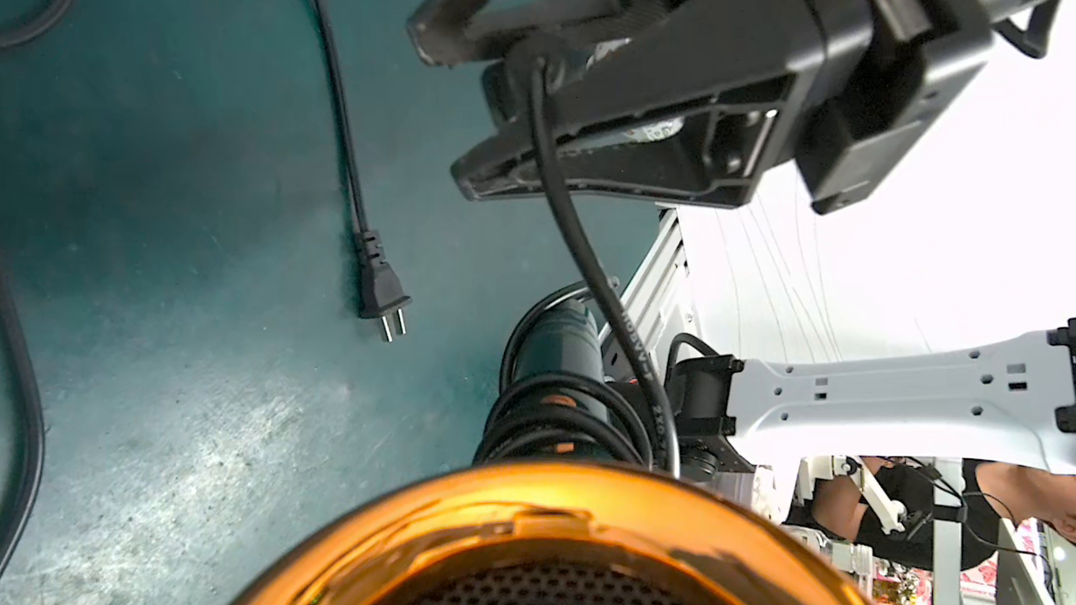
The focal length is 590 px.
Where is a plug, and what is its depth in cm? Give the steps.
Location: (386, 298)
Edges: (381, 247), (387, 341)
Span in pixels = sqrt((387 - 381)^2 + (341 - 247)^2) = 94 px
Actual span: about 5.0 cm
Depth = focal length * actual span / span in pixels = 590 * 5.0 / 94 = 31.4 cm
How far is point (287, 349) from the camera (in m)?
0.28
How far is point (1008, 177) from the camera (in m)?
0.56
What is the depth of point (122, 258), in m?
0.23
